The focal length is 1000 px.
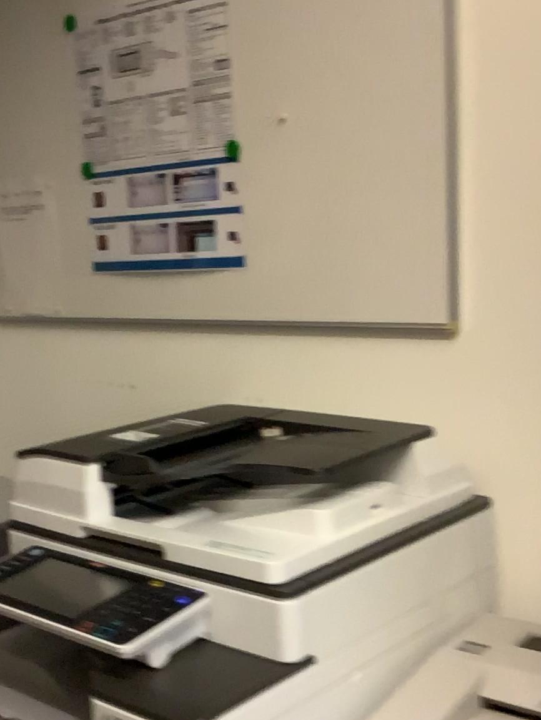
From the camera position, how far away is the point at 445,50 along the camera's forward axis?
154 cm

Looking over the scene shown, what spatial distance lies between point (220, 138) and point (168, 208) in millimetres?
179

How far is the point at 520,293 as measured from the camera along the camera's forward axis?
5.00 feet

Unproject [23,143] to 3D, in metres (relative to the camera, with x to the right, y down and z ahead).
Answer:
(-0.53, -0.46, 2.15)

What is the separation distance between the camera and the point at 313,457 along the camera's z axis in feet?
4.88

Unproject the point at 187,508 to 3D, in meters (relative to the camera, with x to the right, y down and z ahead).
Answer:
(-0.12, 0.22, 1.48)

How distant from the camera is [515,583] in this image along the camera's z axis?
1.58 metres

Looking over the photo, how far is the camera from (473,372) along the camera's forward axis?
1589 millimetres

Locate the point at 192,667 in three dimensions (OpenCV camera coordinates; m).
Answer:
(-0.09, 0.37, 1.20)

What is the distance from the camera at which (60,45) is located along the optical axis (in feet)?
6.67

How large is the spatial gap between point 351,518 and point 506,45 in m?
0.72

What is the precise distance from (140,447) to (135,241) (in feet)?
1.86

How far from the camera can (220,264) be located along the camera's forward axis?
1.87 m

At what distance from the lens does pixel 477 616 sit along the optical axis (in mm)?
1530

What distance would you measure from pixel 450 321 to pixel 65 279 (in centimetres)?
90

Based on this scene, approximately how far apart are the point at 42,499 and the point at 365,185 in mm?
718

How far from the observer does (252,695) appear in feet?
3.82
